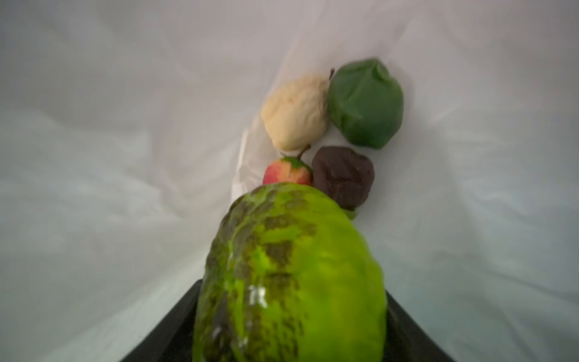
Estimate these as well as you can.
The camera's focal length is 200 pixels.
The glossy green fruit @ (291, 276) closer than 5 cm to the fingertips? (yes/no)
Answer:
yes
